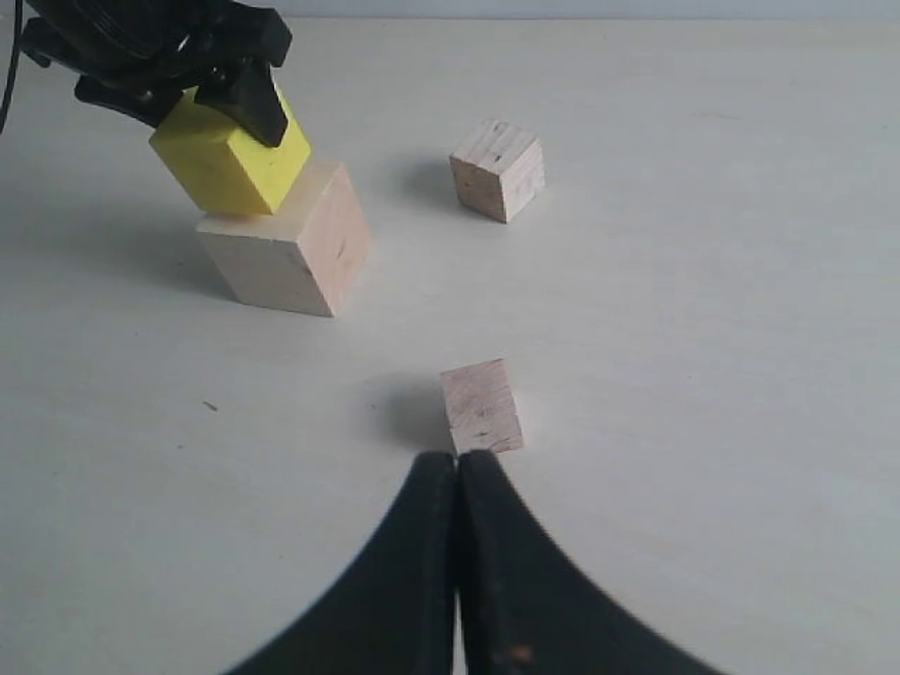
Which of the yellow cube located at (222, 168) or the small cube located at (498, 162) is the shorter distance from the camera?
Answer:
the yellow cube
What's the small cube located at (498, 162)'s width?
Answer:
7.4cm
Estimate the real-world distance between the small cube located at (498, 162) and the yellow cube located at (222, 168).
Answer:
19.1cm
